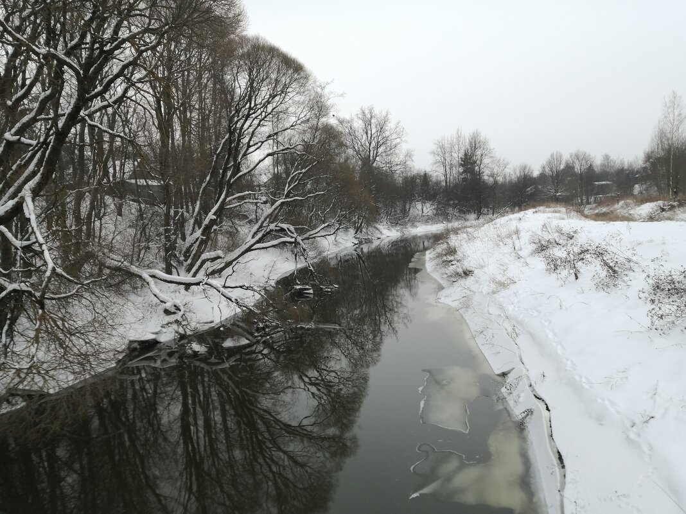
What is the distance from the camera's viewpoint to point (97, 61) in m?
5.33

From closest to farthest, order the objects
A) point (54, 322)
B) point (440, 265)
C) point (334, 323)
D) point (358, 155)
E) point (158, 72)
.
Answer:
1. point (54, 322)
2. point (158, 72)
3. point (334, 323)
4. point (440, 265)
5. point (358, 155)

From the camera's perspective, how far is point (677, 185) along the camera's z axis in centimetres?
2325

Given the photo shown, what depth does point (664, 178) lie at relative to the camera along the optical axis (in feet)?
85.5

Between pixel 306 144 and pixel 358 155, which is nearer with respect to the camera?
pixel 306 144

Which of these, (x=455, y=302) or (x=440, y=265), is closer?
(x=455, y=302)

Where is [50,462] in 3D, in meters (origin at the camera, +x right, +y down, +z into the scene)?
(-4.58, 3.22, 5.42)

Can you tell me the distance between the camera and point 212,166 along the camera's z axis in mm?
13219

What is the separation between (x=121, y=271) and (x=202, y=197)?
245 inches

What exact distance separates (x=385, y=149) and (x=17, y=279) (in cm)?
4179

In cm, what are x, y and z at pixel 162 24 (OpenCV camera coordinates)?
(-300, -385, 574)

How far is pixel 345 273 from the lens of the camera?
65.6ft

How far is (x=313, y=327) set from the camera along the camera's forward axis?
10859 mm

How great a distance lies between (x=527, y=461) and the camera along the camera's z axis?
15.5ft

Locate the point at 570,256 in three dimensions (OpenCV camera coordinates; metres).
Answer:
(6.10, -0.02, 9.29)

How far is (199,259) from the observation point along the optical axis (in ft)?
40.0

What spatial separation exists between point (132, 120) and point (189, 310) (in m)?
7.13

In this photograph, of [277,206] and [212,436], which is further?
[277,206]

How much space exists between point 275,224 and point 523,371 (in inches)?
349

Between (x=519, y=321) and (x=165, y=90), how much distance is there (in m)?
8.39

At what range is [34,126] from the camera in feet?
27.2

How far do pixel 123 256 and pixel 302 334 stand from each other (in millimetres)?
5482

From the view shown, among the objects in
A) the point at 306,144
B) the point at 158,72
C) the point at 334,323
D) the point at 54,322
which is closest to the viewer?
the point at 54,322
